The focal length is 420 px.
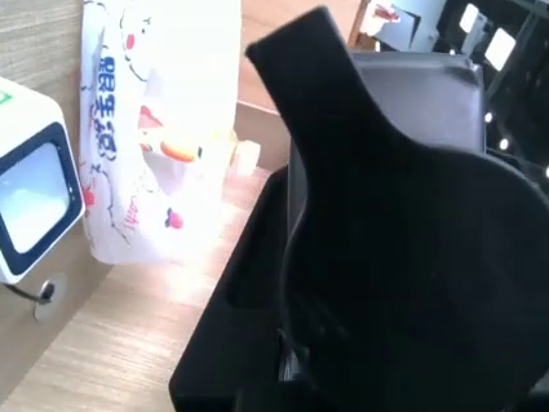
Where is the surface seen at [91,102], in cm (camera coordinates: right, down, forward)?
(-17.5, -10.1, 43.0)

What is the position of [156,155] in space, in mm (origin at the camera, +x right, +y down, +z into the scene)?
(-135, -59, 511)

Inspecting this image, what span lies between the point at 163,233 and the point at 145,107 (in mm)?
146

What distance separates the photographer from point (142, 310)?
2.115 ft

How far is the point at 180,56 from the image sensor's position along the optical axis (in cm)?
51.9

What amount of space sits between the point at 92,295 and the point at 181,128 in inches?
11.97

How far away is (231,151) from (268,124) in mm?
466

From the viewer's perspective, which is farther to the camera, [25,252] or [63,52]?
[63,52]

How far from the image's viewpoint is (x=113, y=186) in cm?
46.2

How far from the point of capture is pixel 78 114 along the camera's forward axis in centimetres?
45.6

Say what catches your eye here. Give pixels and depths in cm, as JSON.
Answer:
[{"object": "bag", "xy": [160, 113], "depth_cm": 50.6}]

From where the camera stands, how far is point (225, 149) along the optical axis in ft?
1.69

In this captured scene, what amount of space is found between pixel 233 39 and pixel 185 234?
0.801 ft

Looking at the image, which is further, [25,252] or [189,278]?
[189,278]

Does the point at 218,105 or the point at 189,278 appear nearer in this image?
the point at 218,105

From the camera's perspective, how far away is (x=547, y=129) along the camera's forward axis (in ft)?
13.40

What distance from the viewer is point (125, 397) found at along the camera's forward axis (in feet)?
1.76

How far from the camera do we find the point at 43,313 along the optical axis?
527mm
